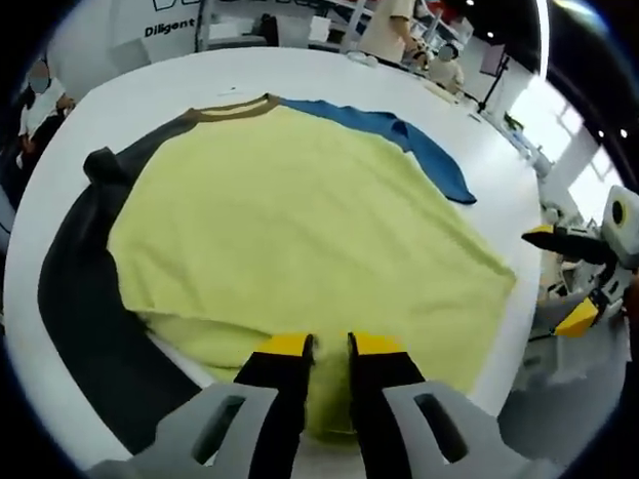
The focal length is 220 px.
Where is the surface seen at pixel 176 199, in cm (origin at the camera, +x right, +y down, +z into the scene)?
(-11.8, -3.2, 15.0)

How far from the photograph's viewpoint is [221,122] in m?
0.221

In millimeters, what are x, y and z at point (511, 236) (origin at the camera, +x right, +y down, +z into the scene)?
(327, -4, 264)

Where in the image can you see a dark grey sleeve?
[80,288]

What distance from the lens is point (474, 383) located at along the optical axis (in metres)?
0.124

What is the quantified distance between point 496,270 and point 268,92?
16.42 inches

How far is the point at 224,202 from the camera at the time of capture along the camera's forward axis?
0.161 meters

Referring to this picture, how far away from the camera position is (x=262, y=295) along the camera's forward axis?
5.20 inches

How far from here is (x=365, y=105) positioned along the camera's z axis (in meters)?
0.375

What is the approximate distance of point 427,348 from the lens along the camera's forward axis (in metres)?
0.136

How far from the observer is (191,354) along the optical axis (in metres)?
0.097

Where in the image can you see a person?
(388, 22)

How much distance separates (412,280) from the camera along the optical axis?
0.167 meters

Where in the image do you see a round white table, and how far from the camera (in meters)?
[301, 78], 0.399 meters

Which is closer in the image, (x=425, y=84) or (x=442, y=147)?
(x=442, y=147)

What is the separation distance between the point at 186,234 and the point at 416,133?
370 mm

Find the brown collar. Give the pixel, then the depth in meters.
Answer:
[234, 109], 0.246 meters

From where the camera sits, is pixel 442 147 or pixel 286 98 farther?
pixel 442 147

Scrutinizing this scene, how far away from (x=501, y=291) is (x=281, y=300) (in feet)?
0.807

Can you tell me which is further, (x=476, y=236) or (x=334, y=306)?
(x=476, y=236)

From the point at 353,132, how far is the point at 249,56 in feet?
1.842
